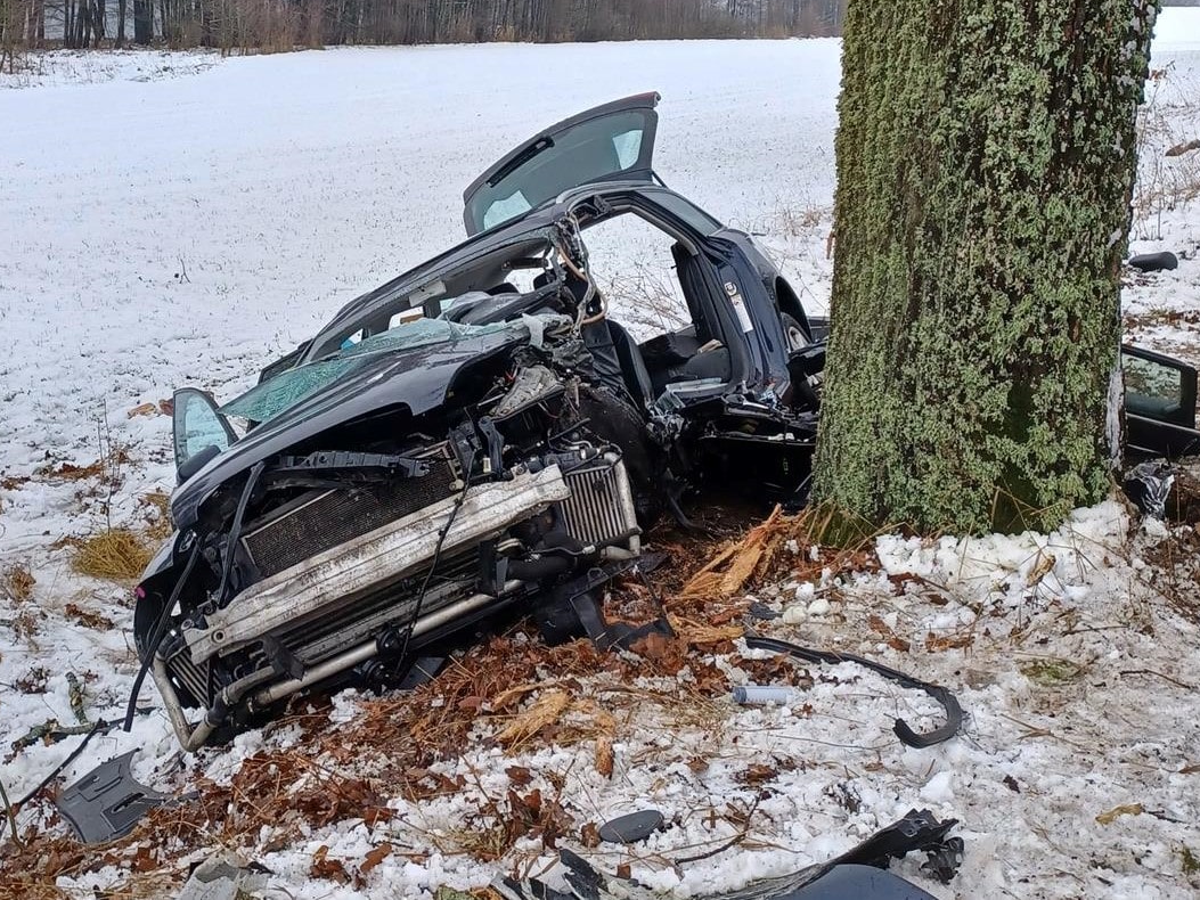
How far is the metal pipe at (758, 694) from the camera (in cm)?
295.1
